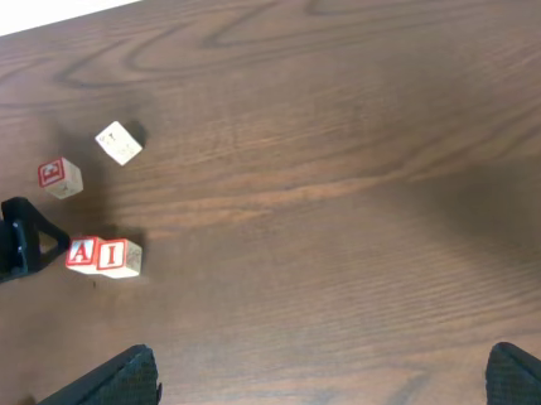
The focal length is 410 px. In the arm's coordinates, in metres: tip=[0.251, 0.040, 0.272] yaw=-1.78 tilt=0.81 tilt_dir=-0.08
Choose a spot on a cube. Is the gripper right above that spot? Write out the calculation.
Cube: at (120, 251)
Going straight down, the gripper lands at: (361, 383)
Gap right in the image ≈ -0.226 m
Gap up in the image ≈ 0.117 m
Image right, in the arm's axes = (cos(yaw), sin(yaw)) = (cos(-1.78), sin(-1.78)) = (-0.208, -0.978)
Image up, in the arm's axes = (-sin(yaw), cos(yaw)) = (0.978, -0.208)
Move = gap right × image right + gap up × image up = -0.226 × (-0.208, -0.978) + 0.117 × (0.978, -0.208) = (0.161, 0.197) m
Target = tip + move = (0.251, 0.040) + (0.161, 0.197) = (0.412, 0.237) m
Distance to move = √(0.161² + 0.197²) = 0.254 m
Lined up (within 0.02 m)? 0.254 ≥ 0.02, so no
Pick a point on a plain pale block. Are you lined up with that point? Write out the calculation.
Plain pale block: at (120, 145)
Going straight down, the gripper lands at: (361, 383)
Gap right in the image ≈ -0.250 m
Gap up in the image ≈ 0.237 m
Image right, in the arm's axes = (cos(yaw), sin(yaw)) = (cos(-1.78), sin(-1.78)) = (-0.208, -0.978)
Image up, in the arm's axes = (-sin(yaw), cos(yaw)) = (0.978, -0.208)
Move = gap right × image right + gap up × image up = -0.250 × (-0.208, -0.978) + 0.237 × (0.978, -0.208) = (0.284, 0.195) m
Target = tip + move = (0.251, 0.040) + (0.284, 0.195) = (0.535, 0.235) m
Distance to move = √(0.284² + 0.195²) = 0.345 m
Lined up (within 0.02 m)? 0.345 ≥ 0.02, so no
